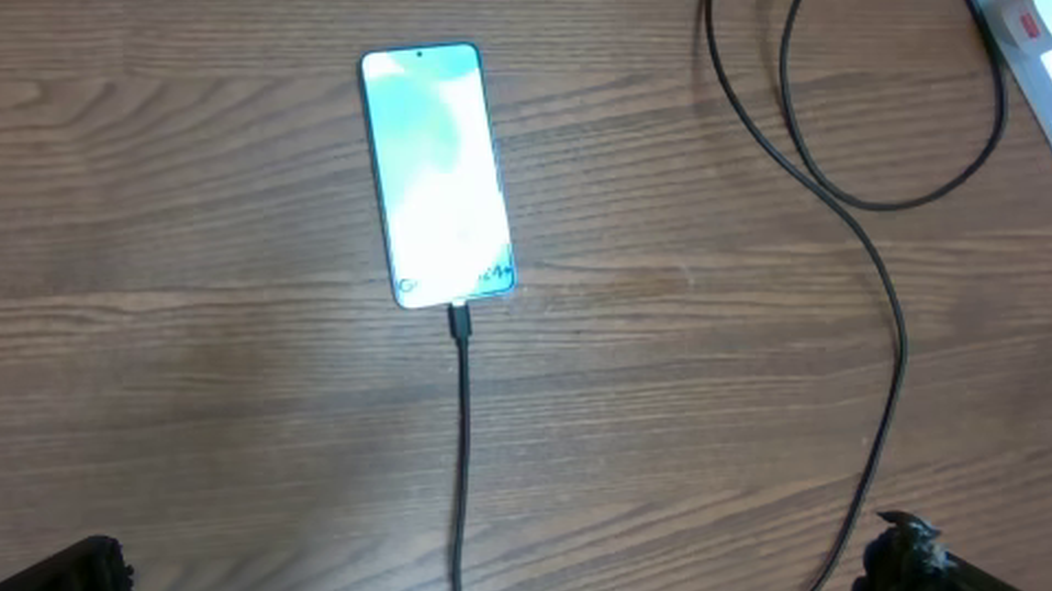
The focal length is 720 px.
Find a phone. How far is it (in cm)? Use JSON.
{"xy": [422, 82], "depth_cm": 43.8}
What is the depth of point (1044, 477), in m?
0.534
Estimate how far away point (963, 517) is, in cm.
52.0
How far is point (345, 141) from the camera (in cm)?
43.7
